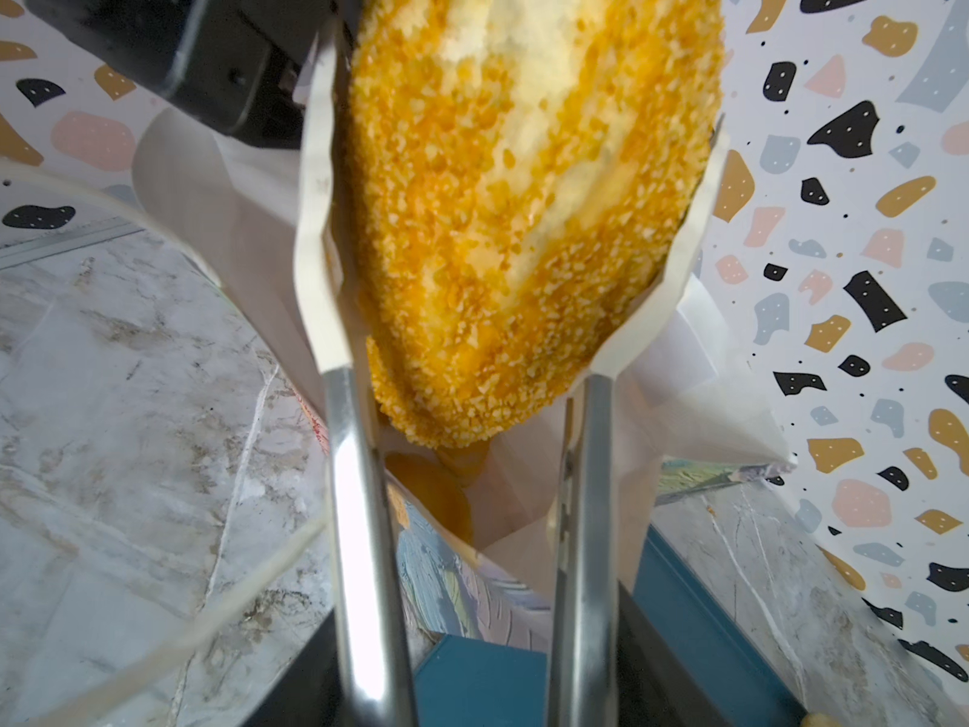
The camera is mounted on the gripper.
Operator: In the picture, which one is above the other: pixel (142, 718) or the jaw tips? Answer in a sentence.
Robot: In the picture, the jaw tips are above pixel (142, 718).
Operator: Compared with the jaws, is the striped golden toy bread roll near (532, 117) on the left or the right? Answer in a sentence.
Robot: In the photo, the striped golden toy bread roll near (532, 117) is found to the right of the gripper.
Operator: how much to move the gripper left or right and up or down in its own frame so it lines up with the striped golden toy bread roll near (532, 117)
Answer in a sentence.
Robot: The sideways and vertical offset from the gripper's axis to the striped golden toy bread roll near (532, 117) is 1.0 cm to the right and 9.1 cm up.
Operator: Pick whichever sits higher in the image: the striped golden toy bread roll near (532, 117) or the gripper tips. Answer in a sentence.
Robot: The striped golden toy bread roll near (532, 117) is higher in the image.
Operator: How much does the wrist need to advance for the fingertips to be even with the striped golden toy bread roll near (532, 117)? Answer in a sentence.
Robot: The axial distance from the jaws to the striped golden toy bread roll near (532, 117) is 2.4 cm.
